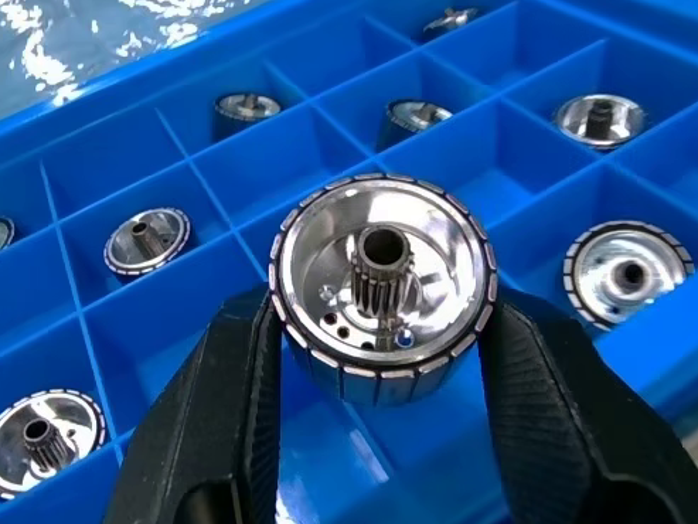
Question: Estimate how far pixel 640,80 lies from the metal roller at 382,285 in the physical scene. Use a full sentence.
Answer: The actual distance between the metal roller at 382,285 and pixel 640,80 is close to 16.3cm.

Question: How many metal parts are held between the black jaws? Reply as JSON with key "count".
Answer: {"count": 1}

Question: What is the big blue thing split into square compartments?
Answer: a divided plastic tray

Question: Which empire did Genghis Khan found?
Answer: the Mongol Empire

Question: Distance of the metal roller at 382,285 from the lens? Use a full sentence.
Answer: From where the picture was taken, the metal roller at 382,285 is about 8.8cm away.

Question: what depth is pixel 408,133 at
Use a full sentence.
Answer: Pixel 408,133 sits 21.1cm from the camera.

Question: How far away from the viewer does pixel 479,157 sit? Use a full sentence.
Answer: The distance from the camera to pixel 479,157 is 21.1cm.

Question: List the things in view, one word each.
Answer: tray, parts, gripper

